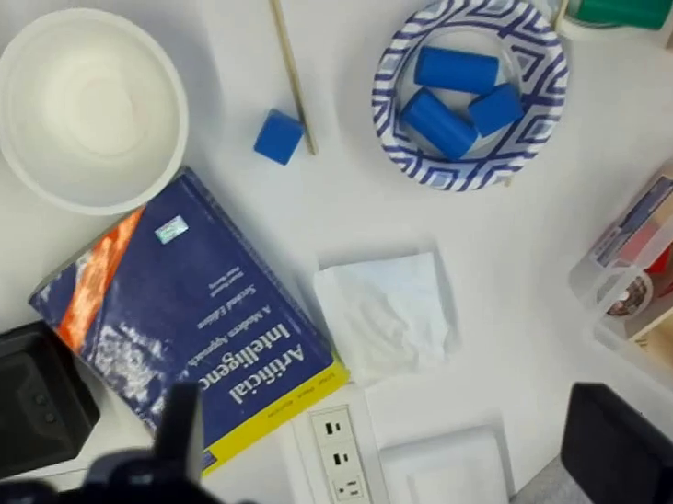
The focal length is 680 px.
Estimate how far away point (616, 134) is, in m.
0.58
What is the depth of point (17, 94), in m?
0.55
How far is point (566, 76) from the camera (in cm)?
52.5
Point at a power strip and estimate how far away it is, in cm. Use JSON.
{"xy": [347, 486], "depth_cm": 72.4}
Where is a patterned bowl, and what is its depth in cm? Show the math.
Position in the image: (539, 127)
Opposite edges: (371, 95), (565, 95)
Size in pixels = 565 - 371 = 194 px
Physical size: about 15.1 cm
Depth = focal length * physical size / size in pixels = 680 * 15.1 / 194 = 52.9 cm
